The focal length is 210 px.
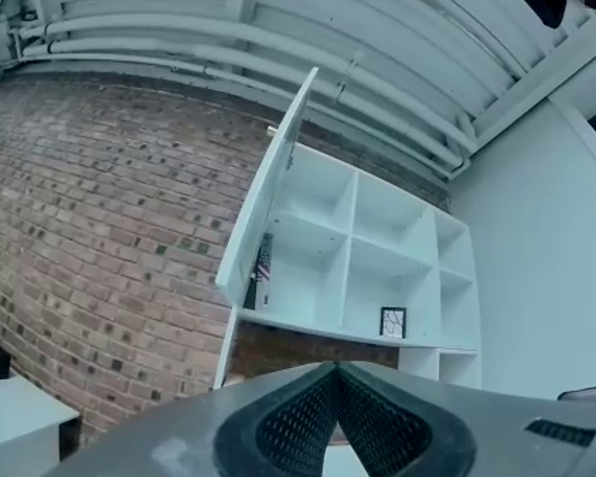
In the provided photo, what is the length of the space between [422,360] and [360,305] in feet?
1.101

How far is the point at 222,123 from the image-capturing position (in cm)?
116.7

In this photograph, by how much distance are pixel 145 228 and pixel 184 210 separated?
181 millimetres

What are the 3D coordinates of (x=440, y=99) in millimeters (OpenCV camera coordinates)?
(1049, -1103, 1282)

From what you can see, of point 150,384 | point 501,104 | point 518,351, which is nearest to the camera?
point 150,384

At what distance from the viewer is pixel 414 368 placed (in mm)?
660

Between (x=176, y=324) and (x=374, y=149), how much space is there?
5.244ft

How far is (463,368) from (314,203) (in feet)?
3.348

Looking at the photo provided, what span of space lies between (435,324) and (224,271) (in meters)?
0.759

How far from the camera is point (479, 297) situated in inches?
39.62

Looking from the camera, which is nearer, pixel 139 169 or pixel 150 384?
pixel 150 384

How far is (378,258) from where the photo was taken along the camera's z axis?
792 millimetres

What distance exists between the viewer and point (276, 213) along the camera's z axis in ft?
2.175

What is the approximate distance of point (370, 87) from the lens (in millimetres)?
1053

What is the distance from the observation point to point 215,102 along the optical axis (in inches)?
48.75

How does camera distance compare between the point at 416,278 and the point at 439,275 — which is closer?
the point at 439,275

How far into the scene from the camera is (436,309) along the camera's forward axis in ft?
2.181

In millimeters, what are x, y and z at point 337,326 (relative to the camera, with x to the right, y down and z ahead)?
(106, 244, 554)

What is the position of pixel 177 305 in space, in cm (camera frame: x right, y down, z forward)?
(-44.9, 23.5, 72.9)

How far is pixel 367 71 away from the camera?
1.003 m

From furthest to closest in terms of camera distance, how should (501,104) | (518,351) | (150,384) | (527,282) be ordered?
(501,104)
(527,282)
(518,351)
(150,384)

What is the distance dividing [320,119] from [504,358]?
73.65 inches

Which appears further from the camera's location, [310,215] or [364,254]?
[310,215]
